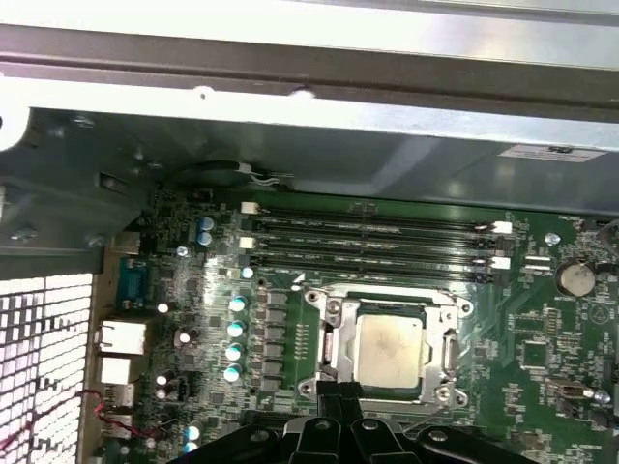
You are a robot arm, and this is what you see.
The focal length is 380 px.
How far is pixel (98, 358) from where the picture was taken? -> Roughly 204 millimeters.
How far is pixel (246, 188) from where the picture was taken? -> Roughly 236 millimeters.
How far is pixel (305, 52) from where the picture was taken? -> Roughly 88 millimeters.
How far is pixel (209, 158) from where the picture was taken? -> Roughly 180 millimeters.
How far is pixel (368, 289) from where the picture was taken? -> Roughly 234 millimeters.
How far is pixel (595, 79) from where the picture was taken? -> Roughly 88 millimeters.
